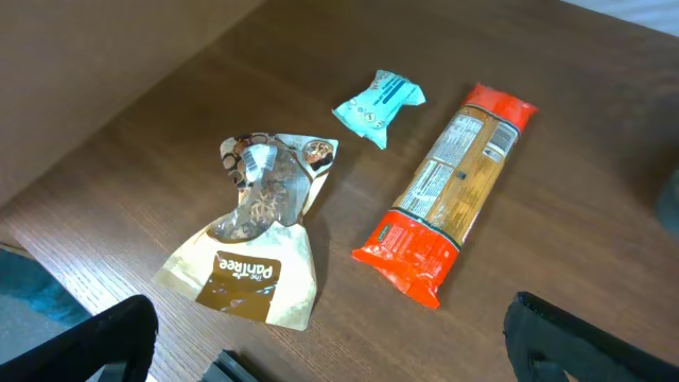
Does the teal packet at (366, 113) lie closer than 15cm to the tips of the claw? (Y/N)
N
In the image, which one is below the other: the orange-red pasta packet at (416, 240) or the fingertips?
The fingertips
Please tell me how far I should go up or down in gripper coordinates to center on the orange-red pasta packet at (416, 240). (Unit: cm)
13cm down
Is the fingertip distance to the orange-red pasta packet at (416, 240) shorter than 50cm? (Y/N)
Y
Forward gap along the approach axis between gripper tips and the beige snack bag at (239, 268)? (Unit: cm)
21cm
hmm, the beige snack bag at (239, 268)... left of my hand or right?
Left
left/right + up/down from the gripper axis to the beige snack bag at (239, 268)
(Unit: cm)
10cm left, 15cm down
